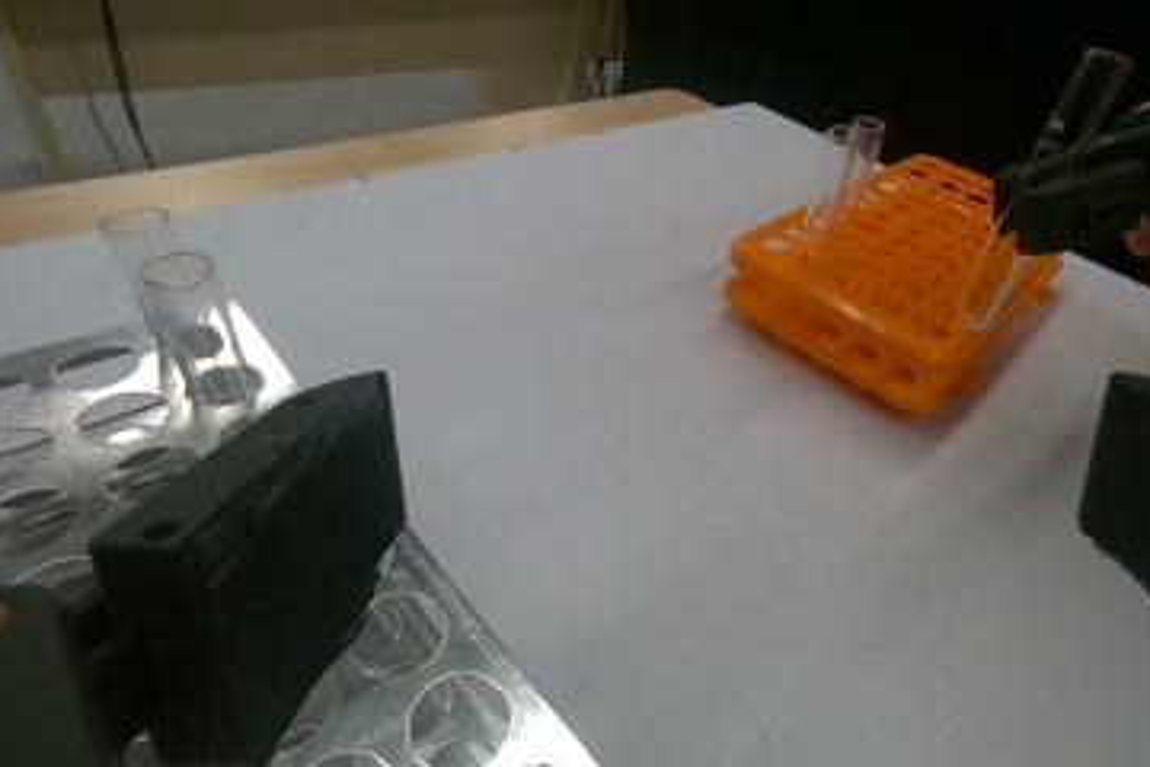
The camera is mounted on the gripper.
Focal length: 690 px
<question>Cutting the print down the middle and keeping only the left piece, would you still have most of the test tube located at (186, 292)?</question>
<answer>yes</answer>
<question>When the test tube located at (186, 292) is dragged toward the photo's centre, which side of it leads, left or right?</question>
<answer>right</answer>
